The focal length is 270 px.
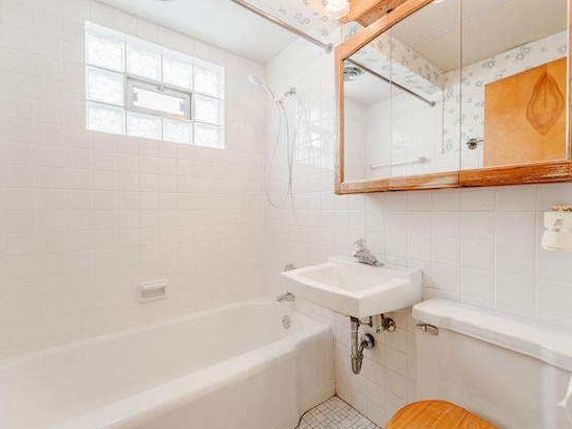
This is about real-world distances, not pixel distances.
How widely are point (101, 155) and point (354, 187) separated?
1456 millimetres

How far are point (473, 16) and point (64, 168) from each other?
6.68ft

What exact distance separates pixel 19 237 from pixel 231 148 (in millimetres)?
1304

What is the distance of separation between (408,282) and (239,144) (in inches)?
62.2

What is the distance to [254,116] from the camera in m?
2.21

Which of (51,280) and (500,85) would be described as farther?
(51,280)

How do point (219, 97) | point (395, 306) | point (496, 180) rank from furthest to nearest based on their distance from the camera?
point (219, 97) > point (395, 306) > point (496, 180)

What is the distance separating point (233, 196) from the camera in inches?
82.9

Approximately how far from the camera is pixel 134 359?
165cm

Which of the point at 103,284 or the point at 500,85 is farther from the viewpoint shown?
the point at 103,284

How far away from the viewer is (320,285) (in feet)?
3.65

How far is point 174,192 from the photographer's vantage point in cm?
185

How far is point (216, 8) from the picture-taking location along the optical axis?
1633 mm

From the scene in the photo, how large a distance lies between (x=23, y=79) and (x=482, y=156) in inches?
84.5

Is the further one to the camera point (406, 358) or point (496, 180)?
point (406, 358)

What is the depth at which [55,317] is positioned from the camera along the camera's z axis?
151 cm

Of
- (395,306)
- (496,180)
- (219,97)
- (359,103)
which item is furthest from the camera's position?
(219,97)

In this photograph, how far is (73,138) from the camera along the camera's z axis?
5.06ft

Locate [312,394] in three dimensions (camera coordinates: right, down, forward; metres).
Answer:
(0.16, 1.03, 1.54)

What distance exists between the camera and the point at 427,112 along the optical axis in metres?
1.12

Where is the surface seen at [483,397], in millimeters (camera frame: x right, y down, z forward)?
(654, 601, 862)

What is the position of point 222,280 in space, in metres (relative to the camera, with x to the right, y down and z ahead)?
(-0.47, 0.50, 2.06)

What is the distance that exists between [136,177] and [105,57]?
2.54 feet
